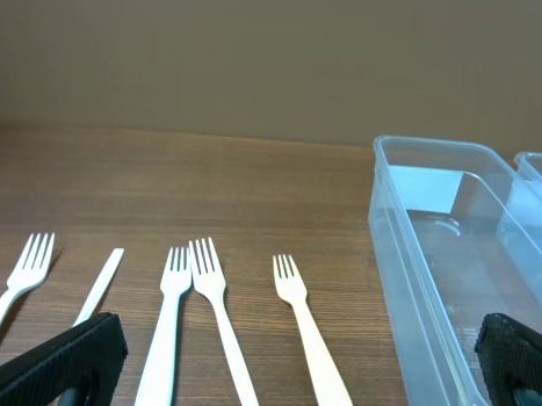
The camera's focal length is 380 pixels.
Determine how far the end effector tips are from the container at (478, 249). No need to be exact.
37cm, roughly.
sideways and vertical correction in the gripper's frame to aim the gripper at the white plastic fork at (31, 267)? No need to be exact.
Go 24cm to the left and 13cm down.
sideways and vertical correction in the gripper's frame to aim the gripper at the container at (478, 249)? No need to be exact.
The gripper should go 19cm to the right and 16cm down.
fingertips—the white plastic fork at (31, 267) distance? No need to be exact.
Roughly 34cm.
